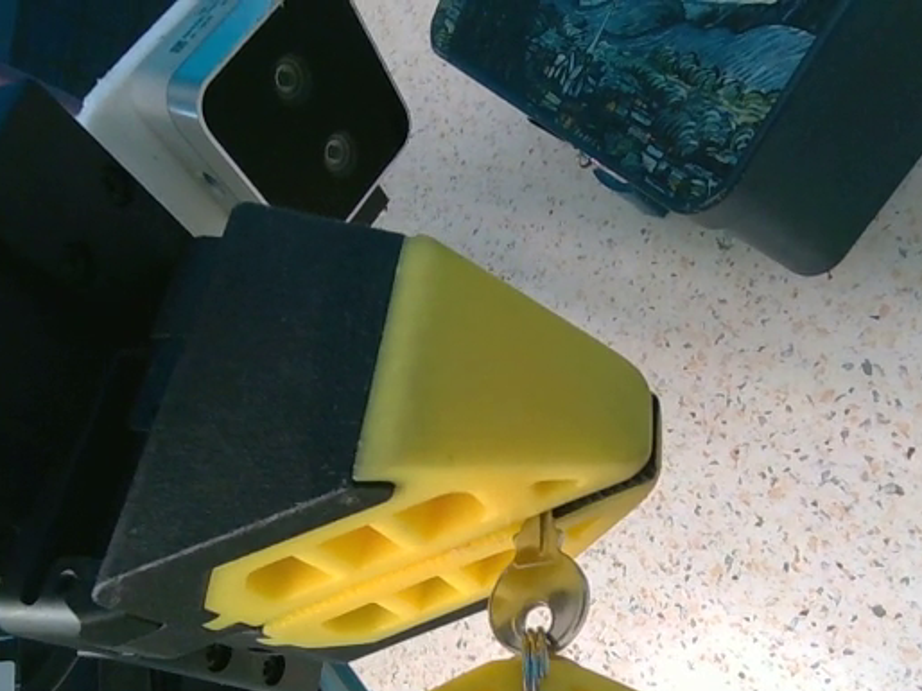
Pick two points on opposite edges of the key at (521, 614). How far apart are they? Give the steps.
Actual span ≈ 1.2 cm
Opposite edges: (490, 601), (572, 636)
Apparent span = √((572 - 490)² + (636 - 601)²) = 89 px
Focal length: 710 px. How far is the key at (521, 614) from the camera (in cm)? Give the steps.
Distance = focal length · actual span / apparent span = 710 · 1.2 / 89 = 9.6 cm
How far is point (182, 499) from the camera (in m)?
0.080
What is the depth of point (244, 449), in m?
0.081
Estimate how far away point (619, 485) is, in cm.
9.5
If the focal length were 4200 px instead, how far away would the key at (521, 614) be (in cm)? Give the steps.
Distance = focal length · actual span / apparent span = 4200 · 1.2 / 89 = 56.6 cm
